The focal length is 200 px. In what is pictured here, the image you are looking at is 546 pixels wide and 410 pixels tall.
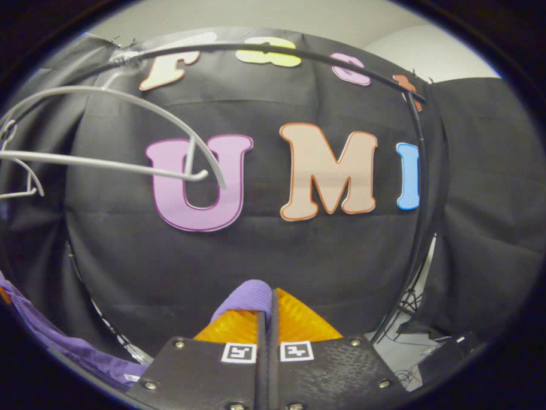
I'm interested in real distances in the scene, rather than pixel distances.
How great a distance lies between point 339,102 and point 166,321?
1043 mm

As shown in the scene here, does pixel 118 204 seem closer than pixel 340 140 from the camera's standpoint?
Yes

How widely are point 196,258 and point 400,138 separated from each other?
2.895 ft

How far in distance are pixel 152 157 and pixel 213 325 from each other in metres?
0.532

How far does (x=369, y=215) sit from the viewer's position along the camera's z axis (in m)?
0.613

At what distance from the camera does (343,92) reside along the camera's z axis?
0.556 metres

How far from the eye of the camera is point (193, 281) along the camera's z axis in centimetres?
49.7

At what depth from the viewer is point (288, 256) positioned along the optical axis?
56.7cm

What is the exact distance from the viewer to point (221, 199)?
0.509m

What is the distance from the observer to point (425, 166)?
0.254 metres

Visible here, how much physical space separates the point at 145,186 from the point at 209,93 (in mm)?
365

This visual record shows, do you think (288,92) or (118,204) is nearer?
(118,204)

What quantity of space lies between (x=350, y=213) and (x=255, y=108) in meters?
0.471

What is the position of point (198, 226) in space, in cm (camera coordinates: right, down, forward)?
(-20.6, 6.6, 49.8)

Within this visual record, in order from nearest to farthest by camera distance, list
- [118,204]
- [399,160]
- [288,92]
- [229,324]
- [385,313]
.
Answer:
1. [229,324]
2. [118,204]
3. [288,92]
4. [399,160]
5. [385,313]

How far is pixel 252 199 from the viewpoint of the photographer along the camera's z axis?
528 mm

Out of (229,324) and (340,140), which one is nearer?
(229,324)

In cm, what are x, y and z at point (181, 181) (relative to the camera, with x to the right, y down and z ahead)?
(-25.1, -7.5, 48.0)

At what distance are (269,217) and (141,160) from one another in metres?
0.419

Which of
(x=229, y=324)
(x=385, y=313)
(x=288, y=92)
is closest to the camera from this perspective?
(x=229, y=324)

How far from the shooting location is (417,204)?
65.2 centimetres

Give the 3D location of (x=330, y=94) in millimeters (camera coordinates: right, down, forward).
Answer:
(203, -437, 543)

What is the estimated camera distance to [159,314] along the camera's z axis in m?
0.453
